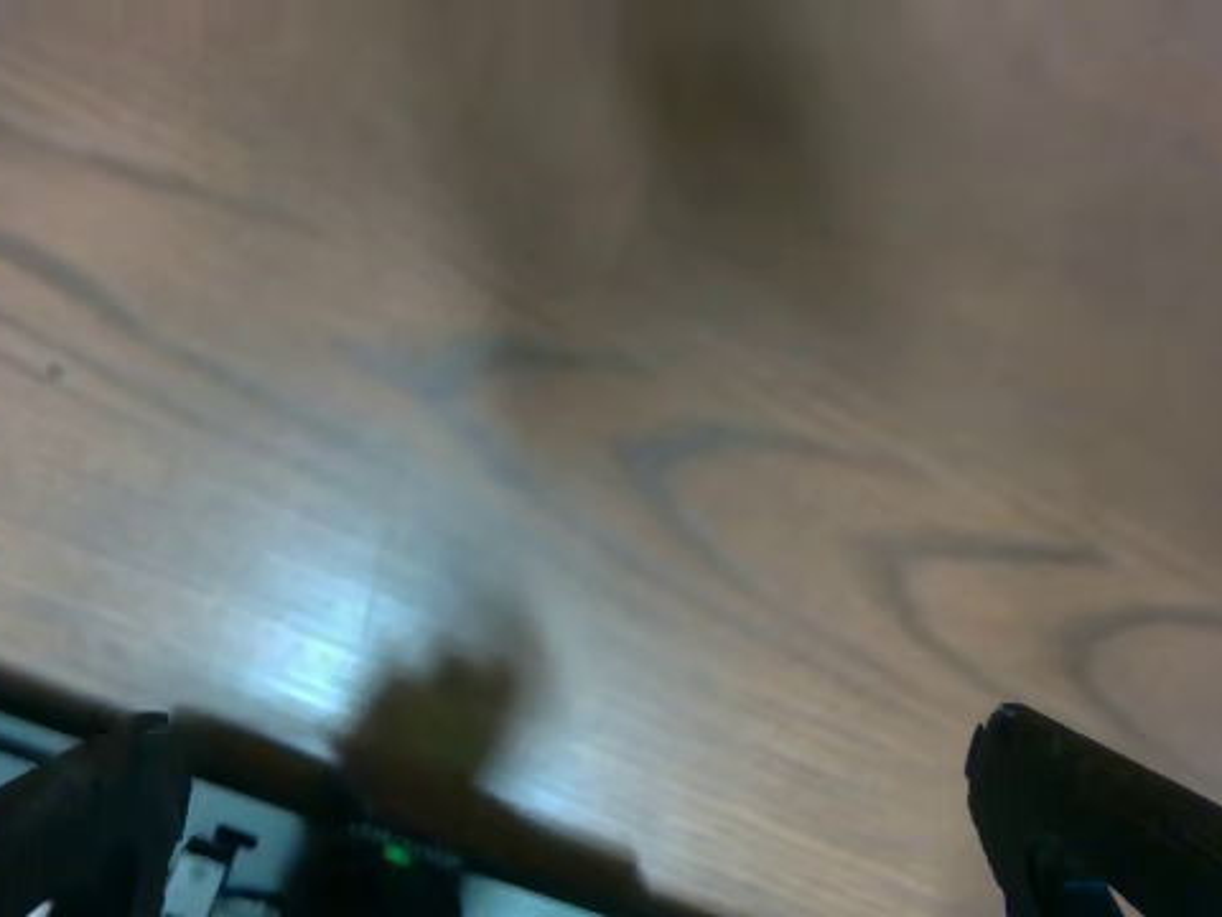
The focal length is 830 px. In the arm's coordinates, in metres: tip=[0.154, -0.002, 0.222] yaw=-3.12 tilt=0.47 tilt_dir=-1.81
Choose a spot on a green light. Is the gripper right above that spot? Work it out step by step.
Green light: at (395, 854)
Going straight down, the gripper lands at: (500, 544)
Offset right in the picture ≈ -0.037 m
Offset up in the picture ≈ -0.109 m
Picture right, in the arm's axes = (cos(yaw), sin(yaw)) = (cos(-3.12), sin(-3.12)) = (-1.000, -0.022)
Picture up, in the arm's axes = (-sin(yaw), cos(yaw)) = (0.022, -1.000)
Move = offset right × picture right + offset up × picture up = -0.037 × (-1.000, -0.022) + (-0.109) × (0.022, -1.000) = (0.035, 0.110) m
Target = tip + move = (0.154, -0.002) + (0.035, 0.110) = (0.189, 0.108) m
Distance to move = √(0.035² + 0.110²) = 0.115 m
Lined up (within 0.02 m)? 0.115 ≥ 0.02, so no
